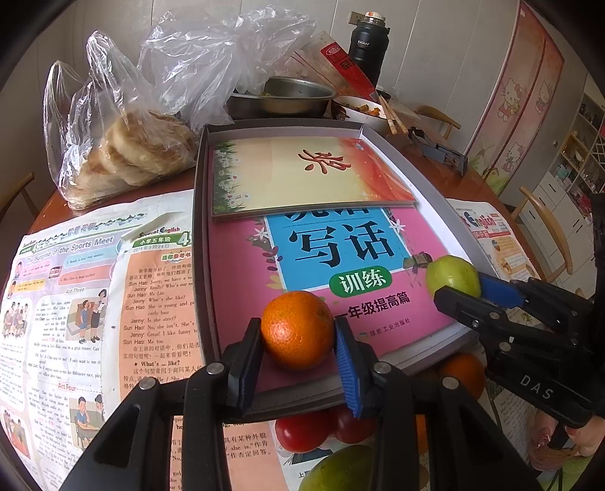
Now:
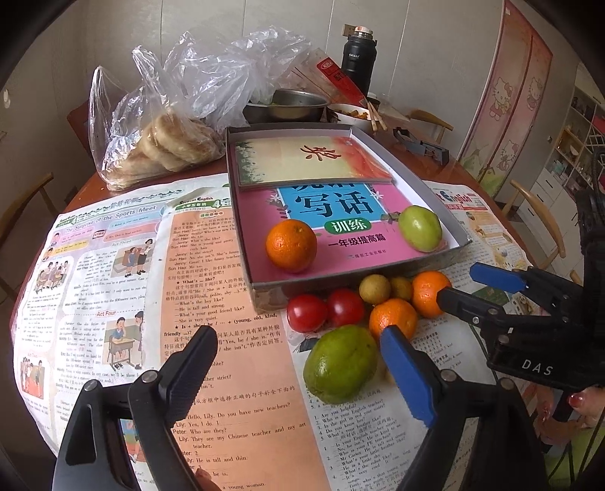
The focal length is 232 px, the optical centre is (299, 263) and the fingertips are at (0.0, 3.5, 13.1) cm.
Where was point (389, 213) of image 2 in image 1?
[413, 255]
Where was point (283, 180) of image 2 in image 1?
[272, 206]
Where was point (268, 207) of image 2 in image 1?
[251, 250]
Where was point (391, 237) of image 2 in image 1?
[416, 295]
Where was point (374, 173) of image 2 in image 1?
[393, 192]
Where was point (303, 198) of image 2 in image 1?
[300, 234]
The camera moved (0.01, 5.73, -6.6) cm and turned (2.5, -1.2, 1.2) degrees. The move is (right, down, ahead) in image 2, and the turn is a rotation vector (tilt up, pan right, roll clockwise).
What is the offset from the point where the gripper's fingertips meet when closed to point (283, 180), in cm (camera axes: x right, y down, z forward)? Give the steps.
In image 1: (272, 206)
Lens distortion: too large to triangulate
Depth by eye ≈ 25.4 cm
Right of the camera ≈ -1.9 cm
Down from the camera ≈ -9.6 cm
From the fingertips = (right, down, depth) − fingertips = (-1.9, -9.6, 25.4) − (0.0, 3.5, 13.1) = (-1.9, -13.1, 12.3) cm
Between the fingers? no
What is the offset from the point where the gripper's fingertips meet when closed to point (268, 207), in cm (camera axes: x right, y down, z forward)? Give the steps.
In image 1: (251, 250)
Lens distortion: small
With the camera's turn undone = (251, 250) rotated by (-2.5, 1.2, -1.2) degrees = (256, 261)
Shift in y = 261 − 207 = 54 px
Pixels from centre = 261 − 263 = -2 px
Depth = (focal length × move down − pixels from centre × move ahead) ÷ shift = (232 × 5.73 − (-2) × (-6.6)) ÷ 54 = (1329.36 − 13.2) ÷ 54 = 1316.16 ÷ 54 = 24.4 cm
Right of the camera ≈ -3.3 cm
Down from the camera ≈ -6.1 cm
From the fingertips = (right, down, depth) − fingertips = (-3.3, -6.1, 24.4) − (0.0, 3.5, 13.1) = (-3.3, -9.6, 11.3) cm
Between the fingers? no
